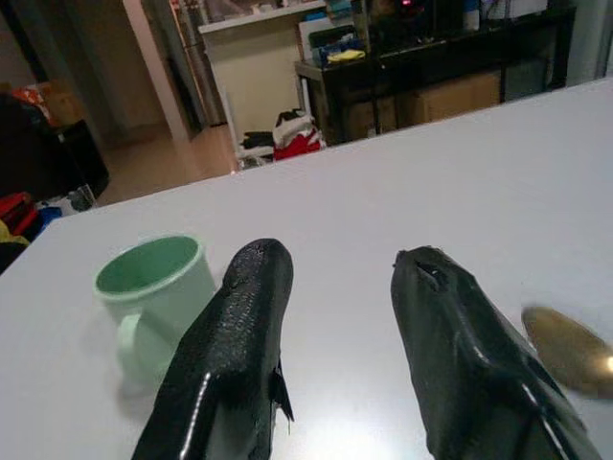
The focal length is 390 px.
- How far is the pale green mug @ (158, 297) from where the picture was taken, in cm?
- I'd say 26 cm.
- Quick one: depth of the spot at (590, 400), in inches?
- Around 9 in.
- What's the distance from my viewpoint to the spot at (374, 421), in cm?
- Maybe 24 cm.
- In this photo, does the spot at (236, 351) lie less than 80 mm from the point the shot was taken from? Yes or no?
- Yes
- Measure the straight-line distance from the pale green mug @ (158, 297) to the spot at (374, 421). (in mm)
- That's roughly 160 mm.
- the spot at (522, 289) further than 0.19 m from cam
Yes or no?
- Yes
